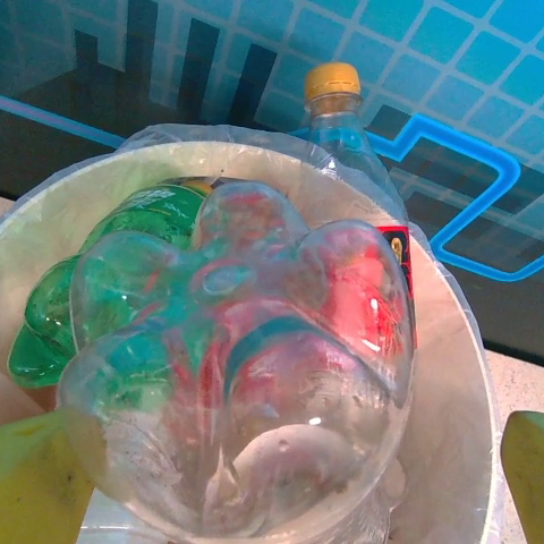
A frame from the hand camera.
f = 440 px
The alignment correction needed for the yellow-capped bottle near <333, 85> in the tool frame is sixteen millimetres to the right and fifty-five millimetres up.
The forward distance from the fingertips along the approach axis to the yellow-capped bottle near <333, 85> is one hundred eighty-four millimetres.
